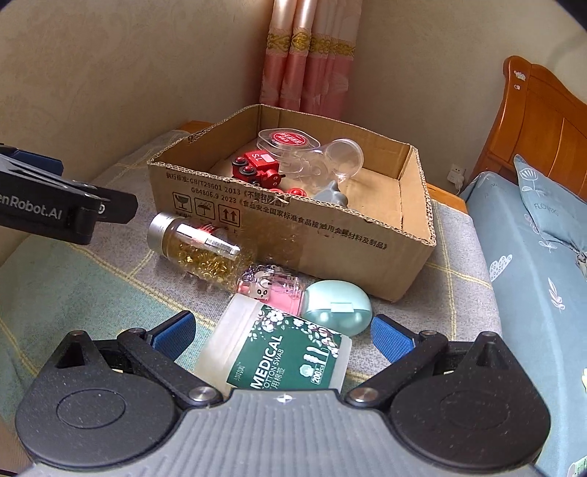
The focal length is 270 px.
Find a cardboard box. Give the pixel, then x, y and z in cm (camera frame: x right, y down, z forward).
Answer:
(294, 239), at (0.7, -1.0, 21.9)

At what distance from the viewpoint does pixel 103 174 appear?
32.7 cm

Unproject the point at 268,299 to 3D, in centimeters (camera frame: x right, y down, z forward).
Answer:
(-1.3, 3.6, 20.4)

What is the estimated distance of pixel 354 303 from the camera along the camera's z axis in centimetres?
20.7

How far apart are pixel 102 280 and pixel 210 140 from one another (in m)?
0.198

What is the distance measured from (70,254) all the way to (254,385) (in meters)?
0.237

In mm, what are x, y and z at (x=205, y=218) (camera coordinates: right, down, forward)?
(-71, -29, 235)

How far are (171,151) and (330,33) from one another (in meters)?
0.718

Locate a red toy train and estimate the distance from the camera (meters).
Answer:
[261,169], 0.288 meters

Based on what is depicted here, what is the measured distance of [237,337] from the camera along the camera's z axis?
154 mm

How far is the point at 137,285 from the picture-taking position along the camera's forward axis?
215 mm

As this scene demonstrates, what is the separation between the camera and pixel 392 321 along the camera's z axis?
11.6 cm

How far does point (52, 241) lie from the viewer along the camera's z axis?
9.01 inches

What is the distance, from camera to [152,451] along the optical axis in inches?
1.40

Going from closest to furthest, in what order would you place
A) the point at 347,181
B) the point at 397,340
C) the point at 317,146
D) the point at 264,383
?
the point at 397,340 < the point at 264,383 < the point at 317,146 < the point at 347,181

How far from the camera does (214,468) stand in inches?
1.37

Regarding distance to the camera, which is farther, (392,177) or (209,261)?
(392,177)

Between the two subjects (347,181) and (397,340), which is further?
(347,181)

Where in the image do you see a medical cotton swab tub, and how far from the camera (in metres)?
(275, 349), 0.152 metres

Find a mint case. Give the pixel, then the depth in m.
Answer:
[338, 306], 0.203 m

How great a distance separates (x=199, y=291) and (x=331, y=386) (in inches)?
5.37

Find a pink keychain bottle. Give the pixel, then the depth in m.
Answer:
(273,288), 0.203 m
